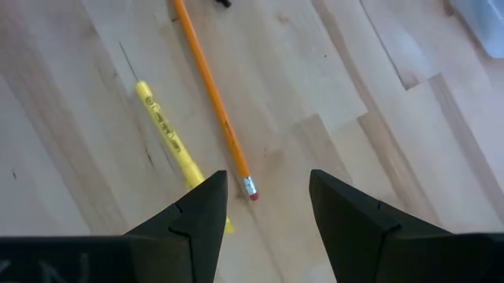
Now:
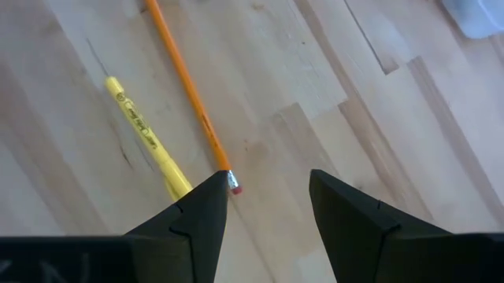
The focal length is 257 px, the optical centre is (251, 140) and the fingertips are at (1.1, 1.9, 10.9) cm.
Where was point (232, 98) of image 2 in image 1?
[254, 106]
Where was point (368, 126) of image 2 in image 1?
[387, 142]
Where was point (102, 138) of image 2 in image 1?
[129, 140]
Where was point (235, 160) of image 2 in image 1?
[253, 167]
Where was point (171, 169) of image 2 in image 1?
[193, 173]
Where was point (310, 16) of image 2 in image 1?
[333, 30]
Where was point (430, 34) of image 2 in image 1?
[452, 51]
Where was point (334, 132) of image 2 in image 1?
[352, 145]
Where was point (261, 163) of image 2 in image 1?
[279, 171]
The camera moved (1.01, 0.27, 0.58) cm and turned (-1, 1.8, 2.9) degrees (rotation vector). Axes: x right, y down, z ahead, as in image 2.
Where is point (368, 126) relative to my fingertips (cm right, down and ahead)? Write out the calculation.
In image 1: (387, 142)
Lens distortion: small
With the camera's turn undone = (387, 142) rotated by (1, -1.8, -2.9) degrees = (377, 131)
Shift in x = 377 - 368 = 9 px, too small to triangulate
Depth ~ 22.7 cm
Right of the camera = (x - centre x) * depth / focal length = (368 - 251) * 22.7 / 257 = 10.3 cm
Down from the camera = (y - centre y) * depth / focal length = (126 - 140) * 22.7 / 257 = -1.2 cm
From the fingertips = (right, down, depth) - fingertips = (10.3, -1.2, 22.7) - (1.1, 1.9, 10.9) = (9.2, -3.1, 11.8) cm
If I closed now, would that point be between the fingertips? no
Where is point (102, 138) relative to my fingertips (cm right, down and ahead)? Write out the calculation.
In image 1: (129, 140)
Lens distortion: small
With the camera's turn undone = (129, 140) rotated by (1, -1.8, -2.9) degrees = (119, 142)
Shift in x = 119 - 102 = 17 px
Pixels from centre = 119 - 251 = -132 px
Depth = (focal length * move right - pixels from centre * move ahead) / shift = (257 * 1.01 - (-132) * 0.58) / 17 = (259.57 - (-76.56)) / 17 = 336.13 / 17 = 19.8 cm
Right of the camera = (x - centre x) * depth / focal length = (102 - 251) * 19.8 / 257 = -11.5 cm
Down from the camera = (y - centre y) * depth / focal length = (138 - 140) * 19.8 / 257 = -0.2 cm
From the fingertips = (right, down, depth) - fingertips = (-11.5, -0.2, 19.8) - (1.1, 1.9, 10.9) = (-12.6, -2.1, 8.9) cm
If I closed now, would that point be between the fingertips? no
